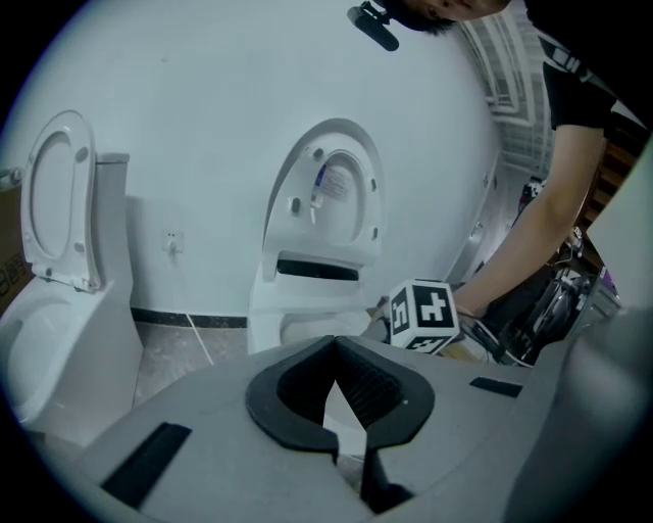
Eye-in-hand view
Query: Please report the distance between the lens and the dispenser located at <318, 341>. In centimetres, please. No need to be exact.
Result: Not visible
